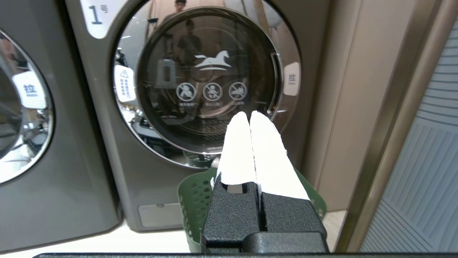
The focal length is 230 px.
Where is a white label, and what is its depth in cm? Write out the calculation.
Pixel: (26, 81)
Edge pixels: (23, 72), (37, 108)
Size in the image = sqrt((37 - 23)^2 + (108 - 72)^2) = 39 px
Actual size: about 9.5 cm
Distance from the camera = focal length * actual size / size in the image = 230 * 9.5 / 39 = 56.0 cm
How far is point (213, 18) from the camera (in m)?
0.589
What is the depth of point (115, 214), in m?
0.882
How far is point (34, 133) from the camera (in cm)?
65.4
